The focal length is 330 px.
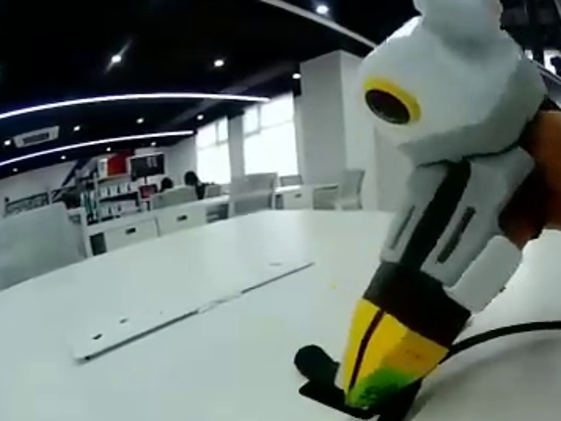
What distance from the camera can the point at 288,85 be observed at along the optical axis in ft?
18.650

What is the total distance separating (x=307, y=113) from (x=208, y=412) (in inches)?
185.92

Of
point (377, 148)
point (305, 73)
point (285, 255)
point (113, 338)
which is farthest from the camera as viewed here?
point (377, 148)

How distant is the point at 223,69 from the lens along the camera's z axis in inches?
190.35

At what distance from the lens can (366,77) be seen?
0.136 metres

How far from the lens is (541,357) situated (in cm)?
13.4

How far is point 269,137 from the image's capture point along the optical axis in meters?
6.087

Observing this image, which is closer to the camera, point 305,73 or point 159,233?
point 159,233

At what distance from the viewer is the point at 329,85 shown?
169.53 inches

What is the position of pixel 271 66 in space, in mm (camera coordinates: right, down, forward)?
(-248, -2269, 4908)

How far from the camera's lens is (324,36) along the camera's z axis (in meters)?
3.972

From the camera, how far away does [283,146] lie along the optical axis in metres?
5.898

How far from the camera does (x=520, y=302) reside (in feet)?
0.683

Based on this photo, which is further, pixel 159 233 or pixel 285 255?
pixel 159 233

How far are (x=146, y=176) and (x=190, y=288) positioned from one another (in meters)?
5.256

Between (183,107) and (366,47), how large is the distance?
3.715 m

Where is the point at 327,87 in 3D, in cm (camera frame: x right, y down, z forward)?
(56.6, -171.3, 433.2)

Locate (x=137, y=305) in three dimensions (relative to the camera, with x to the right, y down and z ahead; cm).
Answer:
(-16.6, 9.7, 34.0)

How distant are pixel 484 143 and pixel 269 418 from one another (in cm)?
16.2

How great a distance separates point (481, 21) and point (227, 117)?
6712 millimetres

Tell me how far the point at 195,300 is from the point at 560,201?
0.324 m

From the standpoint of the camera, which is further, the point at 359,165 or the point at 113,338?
the point at 359,165

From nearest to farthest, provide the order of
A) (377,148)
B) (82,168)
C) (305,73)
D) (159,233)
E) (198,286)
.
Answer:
(198,286), (159,233), (305,73), (377,148), (82,168)
